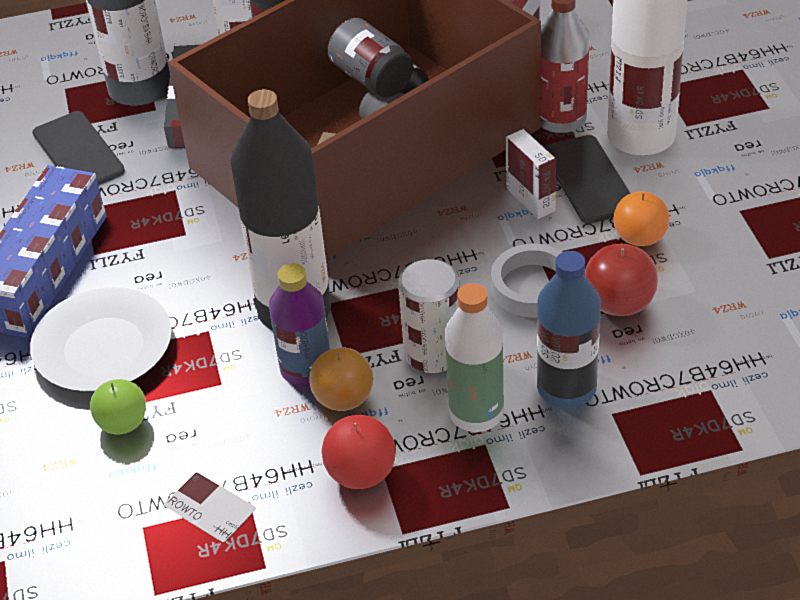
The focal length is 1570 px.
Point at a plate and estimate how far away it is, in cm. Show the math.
Position in the image: (100, 338)
Edges: (31, 355), (169, 320)
Size in the image = √((169 - 31)² + (355 - 320)²) = 142 px
Real size ≈ 16.2 cm
Depth = focal length × real size / size in the image = 1570 × 16.2 / 142 = 179.1 cm
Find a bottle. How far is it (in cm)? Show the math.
Position in the image: (564, 68)
Edges: (541, 66), (588, 66)
Size in the image = 588 - 541 = 47 px
Real size ≈ 6.0 cm
Depth = focal length × real size / size in the image = 1570 × 6.0 / 47 = 200.4 cm
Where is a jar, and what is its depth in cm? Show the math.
Position in the image: (370, 57)
Edges: (335, 31), (406, 84)
Size in the image = √((406 - 335)² + (84 - 31)²) = 89 px
Real size ≈ 11.3 cm
Depth = focal length × real size / size in the image = 1570 × 11.3 / 89 = 199.3 cm
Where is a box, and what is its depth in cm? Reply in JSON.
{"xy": [45, 244], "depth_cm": 184.1}
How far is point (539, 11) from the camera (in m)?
2.165
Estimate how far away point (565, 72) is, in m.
1.972
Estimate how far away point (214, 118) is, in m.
1.892
